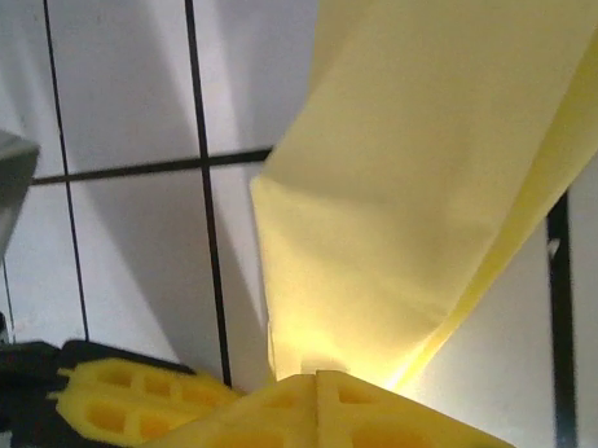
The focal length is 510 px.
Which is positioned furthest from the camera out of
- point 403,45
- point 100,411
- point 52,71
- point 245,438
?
point 52,71

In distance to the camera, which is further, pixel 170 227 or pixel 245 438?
pixel 170 227

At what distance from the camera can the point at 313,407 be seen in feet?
0.25

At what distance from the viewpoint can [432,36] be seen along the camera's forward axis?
9.7cm

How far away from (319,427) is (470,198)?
0.05m

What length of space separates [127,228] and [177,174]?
4.1 cm

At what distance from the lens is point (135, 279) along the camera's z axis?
194 mm

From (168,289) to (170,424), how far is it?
0.06 metres

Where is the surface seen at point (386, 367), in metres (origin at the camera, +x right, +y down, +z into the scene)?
(0.020, 0.032, 0.115)

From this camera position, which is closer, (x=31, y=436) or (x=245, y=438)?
(x=245, y=438)

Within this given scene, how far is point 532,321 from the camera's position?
0.10 metres

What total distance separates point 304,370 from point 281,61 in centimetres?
8.0

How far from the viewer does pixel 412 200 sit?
0.342 ft

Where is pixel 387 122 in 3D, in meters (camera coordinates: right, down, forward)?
(0.018, -0.021, 0.106)

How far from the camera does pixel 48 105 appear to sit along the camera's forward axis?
226mm

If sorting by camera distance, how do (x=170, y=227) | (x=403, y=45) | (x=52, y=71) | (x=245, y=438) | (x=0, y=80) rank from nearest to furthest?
(x=245, y=438) < (x=403, y=45) < (x=170, y=227) < (x=52, y=71) < (x=0, y=80)

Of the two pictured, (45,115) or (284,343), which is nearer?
(284,343)

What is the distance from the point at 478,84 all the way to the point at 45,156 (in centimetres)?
20.7

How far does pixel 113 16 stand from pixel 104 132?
0.140ft

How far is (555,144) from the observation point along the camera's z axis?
87 millimetres

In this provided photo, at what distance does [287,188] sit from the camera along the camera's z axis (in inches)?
5.19

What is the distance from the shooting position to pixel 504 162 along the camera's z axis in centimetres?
9.1

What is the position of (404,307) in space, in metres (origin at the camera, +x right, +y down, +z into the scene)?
(0.023, 0.018, 0.110)
